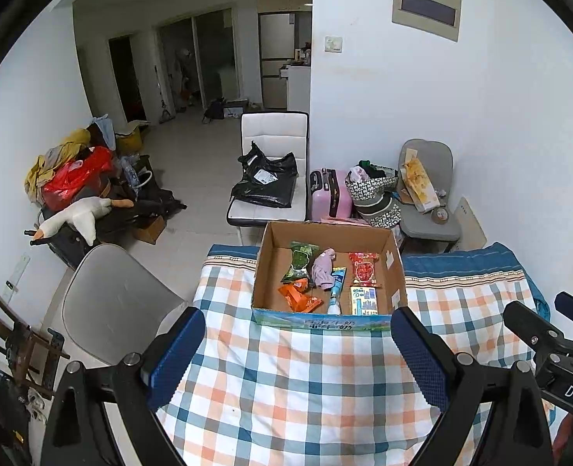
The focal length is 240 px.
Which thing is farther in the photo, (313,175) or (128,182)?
(128,182)

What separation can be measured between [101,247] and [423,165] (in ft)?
5.097

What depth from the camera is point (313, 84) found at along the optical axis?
1048 mm

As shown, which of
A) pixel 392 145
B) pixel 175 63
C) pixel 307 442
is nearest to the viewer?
pixel 307 442

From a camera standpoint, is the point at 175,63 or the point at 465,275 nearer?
the point at 465,275

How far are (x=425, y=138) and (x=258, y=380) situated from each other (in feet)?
4.589

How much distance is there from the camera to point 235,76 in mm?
3236

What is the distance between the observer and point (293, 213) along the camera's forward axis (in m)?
1.205

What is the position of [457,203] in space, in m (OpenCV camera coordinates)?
(1.024, -0.184, 1.157)

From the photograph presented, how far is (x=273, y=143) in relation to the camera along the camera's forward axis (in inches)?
50.84

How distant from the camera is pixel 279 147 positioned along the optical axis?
4.272 ft

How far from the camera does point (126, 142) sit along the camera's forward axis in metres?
2.565

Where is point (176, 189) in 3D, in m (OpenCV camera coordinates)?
(-1.054, -0.421, 2.093)

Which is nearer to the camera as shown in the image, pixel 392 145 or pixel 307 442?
pixel 307 442

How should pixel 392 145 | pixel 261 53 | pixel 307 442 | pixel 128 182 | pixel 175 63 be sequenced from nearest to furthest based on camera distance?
pixel 307 442
pixel 392 145
pixel 128 182
pixel 261 53
pixel 175 63

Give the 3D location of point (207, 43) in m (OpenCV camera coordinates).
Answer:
(-1.341, -3.161, 2.871)

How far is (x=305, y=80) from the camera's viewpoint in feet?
6.805

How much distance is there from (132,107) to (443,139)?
4574mm

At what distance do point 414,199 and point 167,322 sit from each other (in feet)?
4.467

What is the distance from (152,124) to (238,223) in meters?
3.730

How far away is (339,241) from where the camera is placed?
0.625m

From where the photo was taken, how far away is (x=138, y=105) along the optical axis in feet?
10.742

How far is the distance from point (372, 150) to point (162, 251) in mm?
1573
